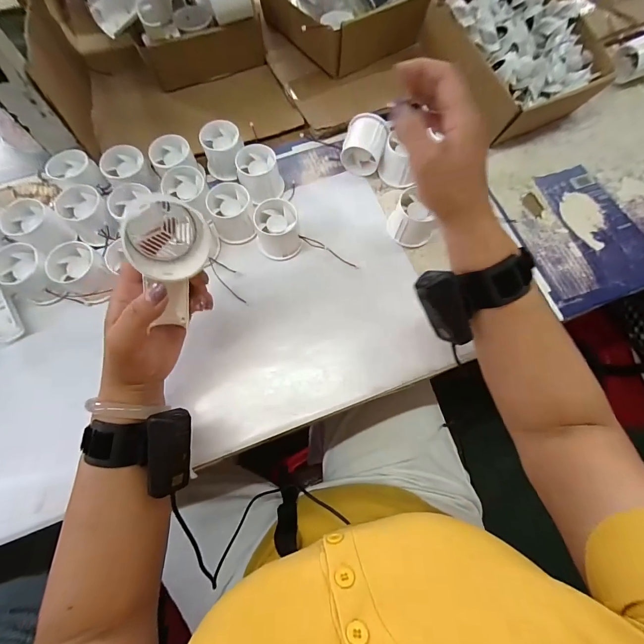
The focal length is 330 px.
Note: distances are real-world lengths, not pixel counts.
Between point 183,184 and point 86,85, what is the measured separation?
0.31m

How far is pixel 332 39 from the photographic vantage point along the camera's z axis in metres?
0.46

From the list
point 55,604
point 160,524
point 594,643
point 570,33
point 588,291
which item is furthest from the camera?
point 570,33

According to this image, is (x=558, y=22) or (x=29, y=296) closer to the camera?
(x=29, y=296)

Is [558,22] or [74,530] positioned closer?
[74,530]

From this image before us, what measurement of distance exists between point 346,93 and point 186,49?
0.24 metres

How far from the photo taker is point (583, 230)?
43.7 centimetres

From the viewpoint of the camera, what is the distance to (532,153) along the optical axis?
0.48m

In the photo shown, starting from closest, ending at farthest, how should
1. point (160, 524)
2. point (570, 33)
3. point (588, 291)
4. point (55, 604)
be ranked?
1. point (55, 604)
2. point (160, 524)
3. point (588, 291)
4. point (570, 33)

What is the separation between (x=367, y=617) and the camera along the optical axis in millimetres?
198

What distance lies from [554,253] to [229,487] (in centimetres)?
56.3

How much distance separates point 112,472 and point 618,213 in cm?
65.8

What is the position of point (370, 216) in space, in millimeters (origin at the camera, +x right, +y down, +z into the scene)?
(63, -138, 430)

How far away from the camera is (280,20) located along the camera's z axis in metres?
0.52

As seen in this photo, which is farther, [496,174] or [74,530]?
[496,174]

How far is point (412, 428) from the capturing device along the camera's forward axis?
1.665 feet

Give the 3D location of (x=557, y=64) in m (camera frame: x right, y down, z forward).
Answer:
(0.334, -0.366, 0.466)

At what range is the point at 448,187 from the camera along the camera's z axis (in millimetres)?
255

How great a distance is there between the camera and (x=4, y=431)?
0.38m

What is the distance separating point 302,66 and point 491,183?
0.35m

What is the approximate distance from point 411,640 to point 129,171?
0.53m

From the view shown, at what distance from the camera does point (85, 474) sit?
0.28 m

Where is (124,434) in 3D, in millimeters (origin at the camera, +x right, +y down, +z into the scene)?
(-166, 95, 276)
